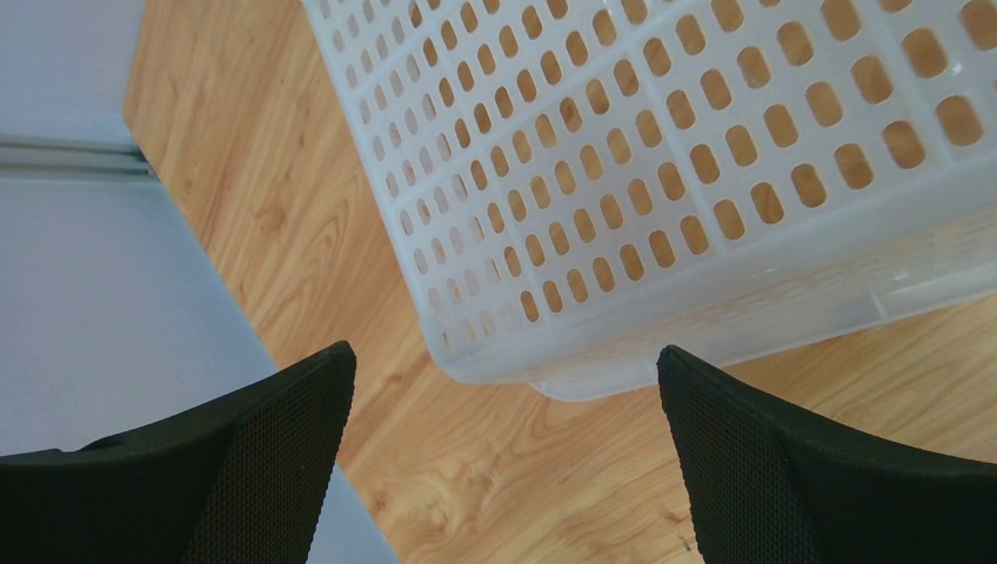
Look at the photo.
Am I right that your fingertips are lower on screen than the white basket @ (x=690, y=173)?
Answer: Yes
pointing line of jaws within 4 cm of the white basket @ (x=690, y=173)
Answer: No
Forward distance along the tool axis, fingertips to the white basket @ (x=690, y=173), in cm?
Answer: 2.6 cm
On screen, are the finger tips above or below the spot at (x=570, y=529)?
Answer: Above
